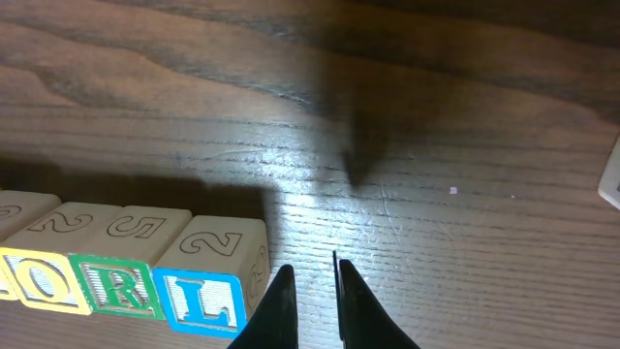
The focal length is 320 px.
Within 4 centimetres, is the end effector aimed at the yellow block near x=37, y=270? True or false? False
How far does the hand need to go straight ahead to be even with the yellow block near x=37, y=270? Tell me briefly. 1.1 centimetres ahead.
